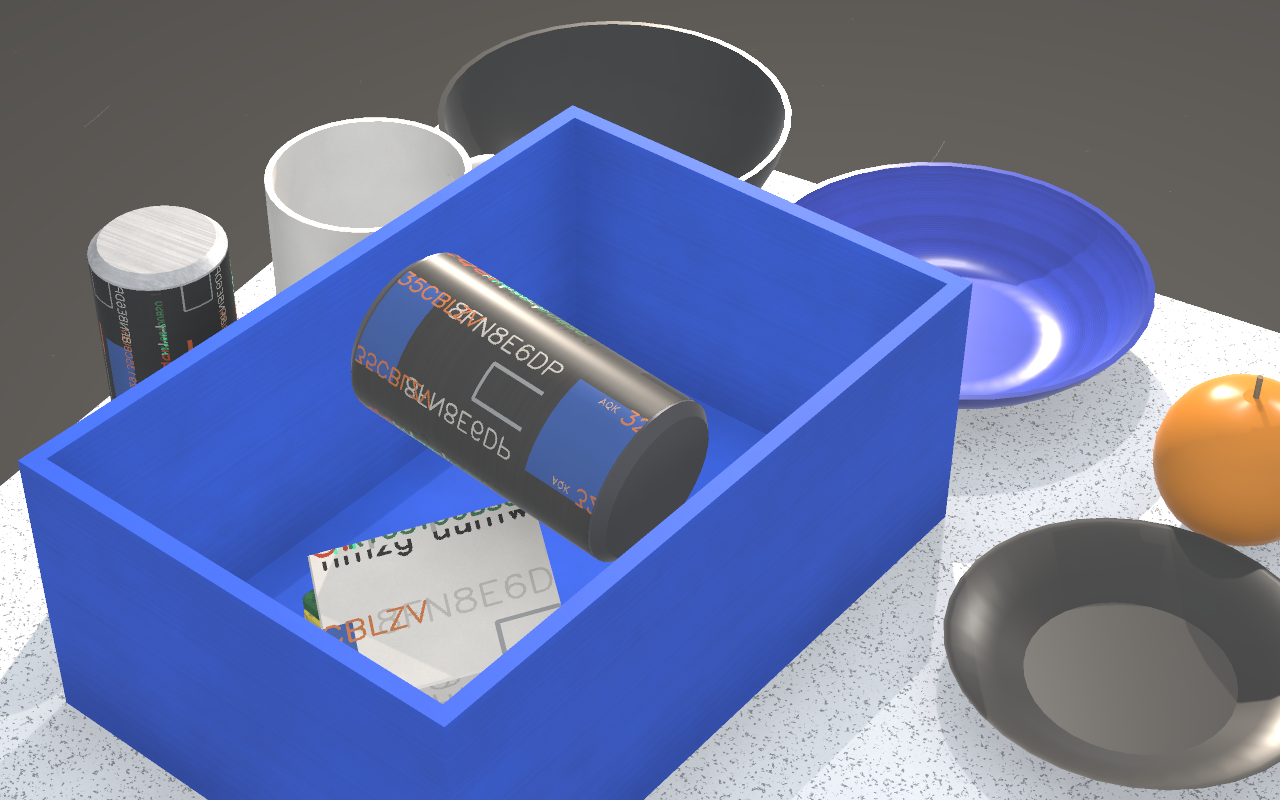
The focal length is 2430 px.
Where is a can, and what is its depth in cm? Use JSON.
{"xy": [528, 404], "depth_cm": 84.7}
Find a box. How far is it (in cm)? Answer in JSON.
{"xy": [438, 595], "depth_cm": 87.0}
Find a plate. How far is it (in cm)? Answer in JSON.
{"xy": [1123, 652], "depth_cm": 93.8}
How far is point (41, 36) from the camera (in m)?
2.671
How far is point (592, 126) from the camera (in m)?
1.014
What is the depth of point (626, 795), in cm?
87.0
